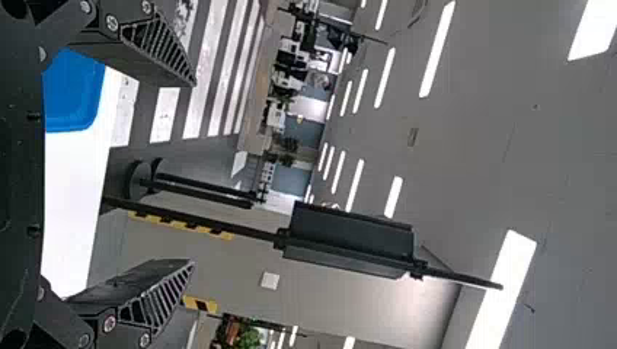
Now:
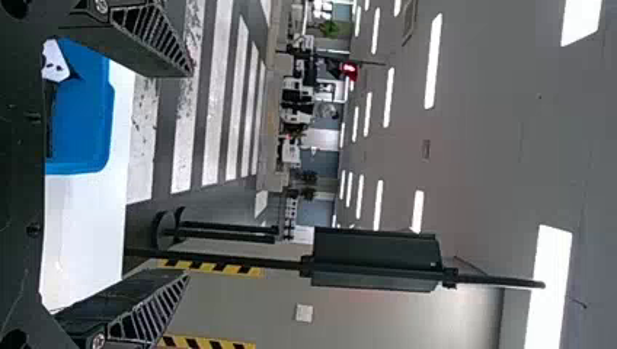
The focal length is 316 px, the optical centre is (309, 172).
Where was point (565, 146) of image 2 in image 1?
[548, 160]
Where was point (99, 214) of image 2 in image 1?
[76, 173]
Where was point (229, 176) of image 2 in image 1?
[211, 132]
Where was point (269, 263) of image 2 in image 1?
[244, 231]
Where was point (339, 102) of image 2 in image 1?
[333, 73]
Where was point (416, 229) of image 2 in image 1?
[390, 215]
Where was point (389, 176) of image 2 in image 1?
[371, 157]
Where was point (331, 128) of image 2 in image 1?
[320, 99]
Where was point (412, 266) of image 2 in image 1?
[384, 254]
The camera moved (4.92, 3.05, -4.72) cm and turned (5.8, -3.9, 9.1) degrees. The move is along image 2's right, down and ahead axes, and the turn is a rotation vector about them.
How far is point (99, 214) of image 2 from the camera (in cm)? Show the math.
In image 1: (76, 173)
Lens distortion: small
With the camera's turn undone = (76, 173) rotated by (-5.8, 3.9, -9.1) degrees = (111, 238)
Disparity in y = 238 - 214 = 24 px
Pixels from centre = 238 - 172 = 66 px
Depth = (focal length * move down - pixels from centre * move ahead) / disparity = (316 * 3.05 - 66 * (-4.72)) / 24 = (963.8 - (-311.52)) / 24 = 1275.32 / 24 = 53.1 cm
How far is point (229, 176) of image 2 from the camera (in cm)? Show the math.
In image 1: (211, 132)
Lens distortion: small
With the camera's turn undone = (211, 132) rotated by (-5.8, 3.9, -9.1) degrees = (232, 178)
Disparity in x = 232 - 229 = 3 px, too small to triangulate
Depth ≈ 426.1 cm
